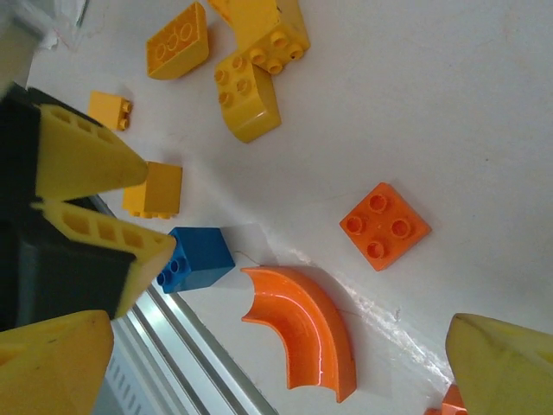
Q: Follow the gripper's pointing line: does it get within 2.8 centimeters of the orange arch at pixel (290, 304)?
A: No
Q: What's the depth to the orange brick at pixel (383, 225)?
A: Approximately 16 centimeters.
Q: Where's the orange brick at pixel (383, 225) relative to the claw, left or right?
A: Right, no doubt.
Q: Find: distance between gripper tips and the bigger blue lego.
A: Estimated at 13 centimeters.
Q: How much more must the gripper move forward for its fingers to be level with the orange arch?
A: About 8 centimeters.
